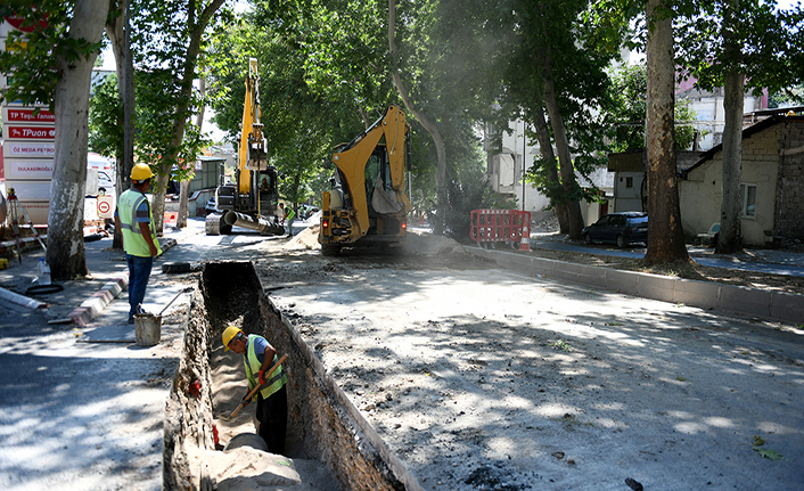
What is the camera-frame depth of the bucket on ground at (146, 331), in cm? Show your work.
Opposite edges: (147, 313), (147, 346)
True size parallel to the image plane: about 35.0 cm
Size in pixels = 346 - 313 = 33 px
Focal length: about 600 px
Distance = focal length * true size / size in pixels = 600 * 35.0 / 33 = 636.4 cm
